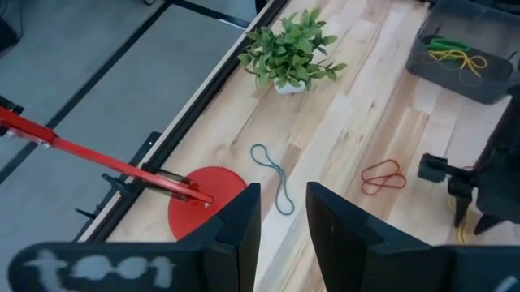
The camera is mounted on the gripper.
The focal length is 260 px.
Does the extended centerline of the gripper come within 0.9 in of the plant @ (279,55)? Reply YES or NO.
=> NO
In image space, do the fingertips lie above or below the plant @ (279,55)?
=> below
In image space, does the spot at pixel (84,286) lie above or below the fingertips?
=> below
